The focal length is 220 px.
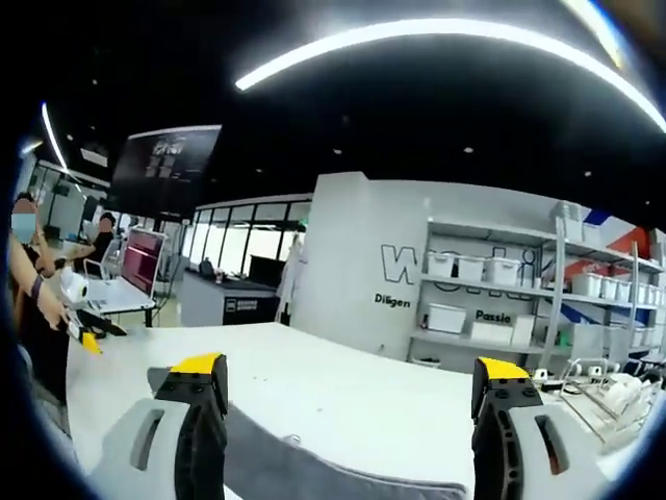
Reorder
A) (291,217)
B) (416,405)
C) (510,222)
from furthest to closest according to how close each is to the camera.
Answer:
(291,217)
(510,222)
(416,405)

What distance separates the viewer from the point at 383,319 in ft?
8.925

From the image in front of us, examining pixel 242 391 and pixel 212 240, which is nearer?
pixel 242 391

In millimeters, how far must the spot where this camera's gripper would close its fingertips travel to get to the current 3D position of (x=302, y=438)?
408

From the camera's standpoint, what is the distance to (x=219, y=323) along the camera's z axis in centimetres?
219.9

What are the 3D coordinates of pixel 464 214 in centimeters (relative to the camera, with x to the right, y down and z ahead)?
(152.6, -59.8, 250.0)

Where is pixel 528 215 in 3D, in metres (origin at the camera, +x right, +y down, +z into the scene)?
(2.384, -0.596, 2.109)

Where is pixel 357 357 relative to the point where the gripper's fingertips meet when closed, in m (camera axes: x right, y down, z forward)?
(0.044, 0.403, 0.844)

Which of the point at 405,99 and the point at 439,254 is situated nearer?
the point at 405,99

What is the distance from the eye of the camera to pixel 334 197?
3142 mm

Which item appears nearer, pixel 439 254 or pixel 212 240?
pixel 439 254

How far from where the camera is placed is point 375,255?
2899mm

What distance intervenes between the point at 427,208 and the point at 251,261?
3572mm

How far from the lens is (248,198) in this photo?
16.398 ft

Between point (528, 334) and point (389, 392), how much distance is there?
2.016m

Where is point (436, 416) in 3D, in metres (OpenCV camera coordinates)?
(0.265, 0.454, 0.486)

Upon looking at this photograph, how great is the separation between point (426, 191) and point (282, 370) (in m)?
2.792

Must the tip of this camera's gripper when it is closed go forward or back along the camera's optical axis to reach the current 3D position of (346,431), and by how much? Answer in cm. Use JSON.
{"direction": "forward", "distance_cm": 27.5}

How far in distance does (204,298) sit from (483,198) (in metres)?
3.818

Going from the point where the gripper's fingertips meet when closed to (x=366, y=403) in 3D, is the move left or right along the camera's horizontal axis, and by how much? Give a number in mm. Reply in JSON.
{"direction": "right", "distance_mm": 51}

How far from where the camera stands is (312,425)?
0.408 m

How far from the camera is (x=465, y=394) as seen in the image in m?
0.624

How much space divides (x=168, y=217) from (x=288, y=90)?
184.1 cm

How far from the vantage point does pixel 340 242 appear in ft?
9.975

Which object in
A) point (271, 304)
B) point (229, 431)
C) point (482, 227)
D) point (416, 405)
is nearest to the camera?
point (229, 431)

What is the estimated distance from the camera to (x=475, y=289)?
2.299m

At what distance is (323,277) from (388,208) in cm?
130.7
